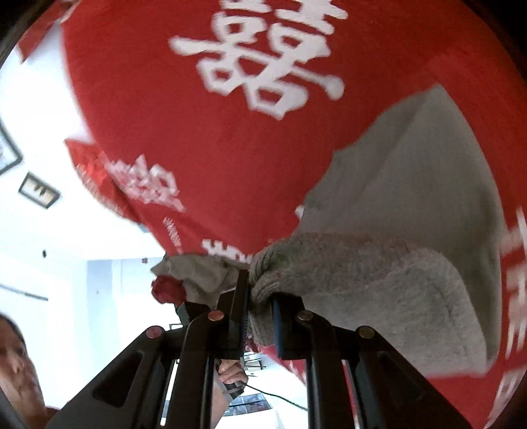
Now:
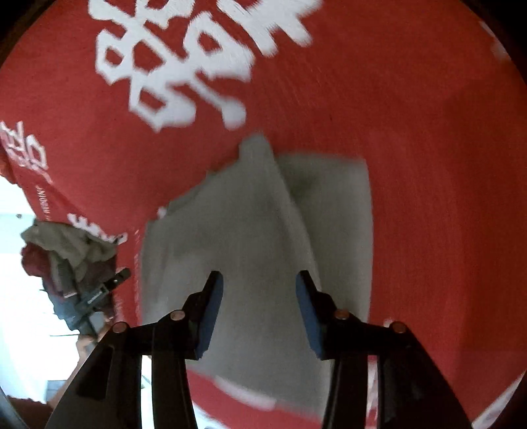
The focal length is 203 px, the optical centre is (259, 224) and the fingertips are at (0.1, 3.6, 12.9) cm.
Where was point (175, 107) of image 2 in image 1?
[289, 94]
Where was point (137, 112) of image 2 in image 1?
[259, 108]
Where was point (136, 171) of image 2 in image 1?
[270, 164]
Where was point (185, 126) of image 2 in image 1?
[302, 107]
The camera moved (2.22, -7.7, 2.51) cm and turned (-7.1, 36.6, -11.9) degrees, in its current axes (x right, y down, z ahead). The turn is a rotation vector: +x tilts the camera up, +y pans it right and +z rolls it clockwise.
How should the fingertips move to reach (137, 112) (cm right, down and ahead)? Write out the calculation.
Match in image 1: (259, 108)
Lens distortion: too large to triangulate
Depth by eye ≈ 15.0 cm
Right of the camera ≈ -12.1 cm
Down from the camera ≈ -11.0 cm
Offset = (right, down, depth) − fingertips = (-12.1, -11.0, 15.0) − (0.1, 3.6, 12.9) = (-12.2, -14.6, 2.1) cm
Is that point where the fingertips would close? no
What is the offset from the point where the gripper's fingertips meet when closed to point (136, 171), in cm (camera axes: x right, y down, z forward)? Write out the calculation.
Match in image 1: (270, 164)
Lens distortion: too large to triangulate
Depth by eye ≈ 24.6 cm
Right of the camera ≈ -17.8 cm
Down from the camera ≈ -7.7 cm
Offset = (right, down, depth) − fingertips = (-17.8, -7.7, 24.6) − (0.1, 3.6, 12.9) = (-17.9, -11.3, 11.7) cm
Is that point where the fingertips would close? no
